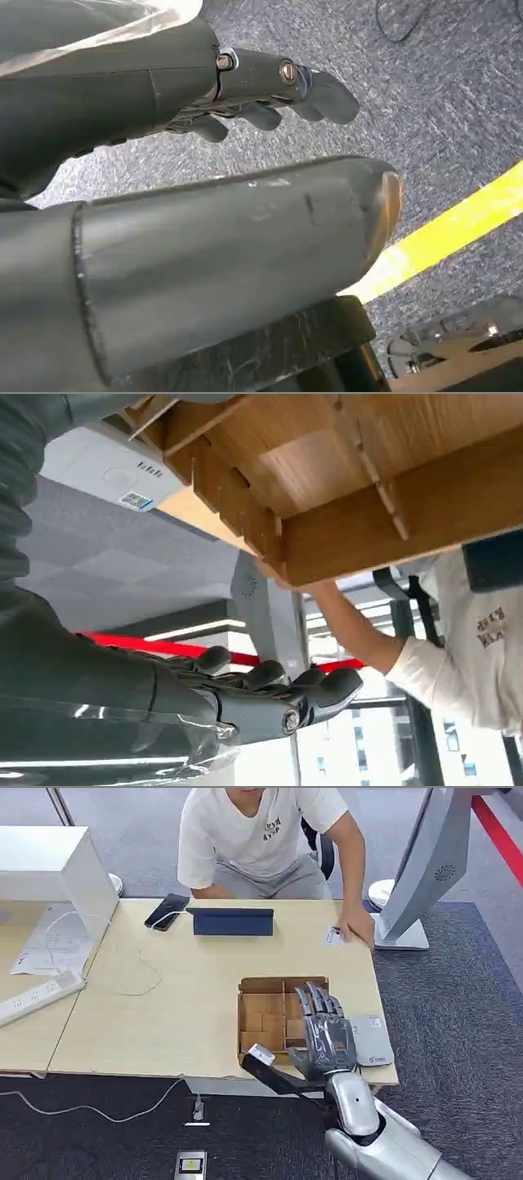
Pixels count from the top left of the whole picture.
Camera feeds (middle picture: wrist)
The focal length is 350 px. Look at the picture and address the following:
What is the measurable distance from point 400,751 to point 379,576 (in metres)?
3.38

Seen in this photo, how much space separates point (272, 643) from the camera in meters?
1.41

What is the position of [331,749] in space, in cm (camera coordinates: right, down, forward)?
(81.4, 184.0, 402.3)

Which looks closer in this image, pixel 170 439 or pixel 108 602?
pixel 170 439

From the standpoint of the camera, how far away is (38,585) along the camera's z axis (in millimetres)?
2829

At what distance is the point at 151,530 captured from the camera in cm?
211.0

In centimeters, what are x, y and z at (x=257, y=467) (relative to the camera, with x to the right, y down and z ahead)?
(-0.3, -8.8, 25.6)

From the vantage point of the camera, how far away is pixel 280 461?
0.817 ft

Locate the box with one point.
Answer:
[378, 492]

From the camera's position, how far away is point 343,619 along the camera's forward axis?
0.73 meters

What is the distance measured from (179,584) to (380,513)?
2993mm

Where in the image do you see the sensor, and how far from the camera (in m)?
(114, 473), 0.301 m

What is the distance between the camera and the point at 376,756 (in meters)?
3.80

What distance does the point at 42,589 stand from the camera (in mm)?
2916

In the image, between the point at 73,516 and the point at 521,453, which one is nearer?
the point at 521,453

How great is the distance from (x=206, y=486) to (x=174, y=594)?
10.731ft

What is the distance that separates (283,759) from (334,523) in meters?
4.08

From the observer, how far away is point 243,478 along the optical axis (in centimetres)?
27.0

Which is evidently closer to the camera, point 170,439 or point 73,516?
point 170,439
